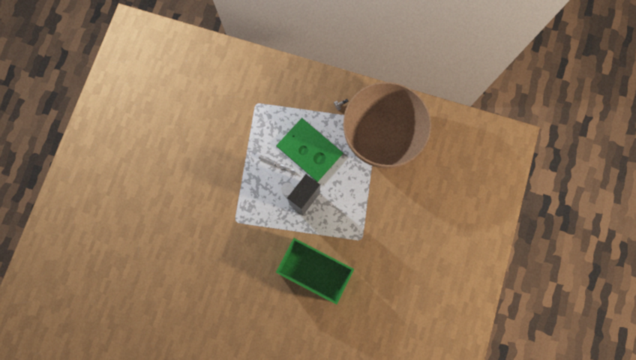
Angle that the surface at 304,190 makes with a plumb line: 90 degrees
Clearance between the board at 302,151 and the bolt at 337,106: 0.060 m
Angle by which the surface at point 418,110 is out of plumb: 14 degrees
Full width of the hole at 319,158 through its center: 0.025 m
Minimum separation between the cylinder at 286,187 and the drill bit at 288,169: 0.026 m
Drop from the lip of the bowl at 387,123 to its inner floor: 0.081 m
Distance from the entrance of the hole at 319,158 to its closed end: 0.005 m
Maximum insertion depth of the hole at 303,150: 0.004 m
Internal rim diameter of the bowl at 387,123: 0.159 m
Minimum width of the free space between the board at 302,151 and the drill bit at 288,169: 0.012 m
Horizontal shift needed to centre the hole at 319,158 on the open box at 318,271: 0.223 m
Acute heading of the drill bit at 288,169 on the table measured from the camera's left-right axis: 24 degrees
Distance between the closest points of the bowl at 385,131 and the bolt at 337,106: 0.033 m
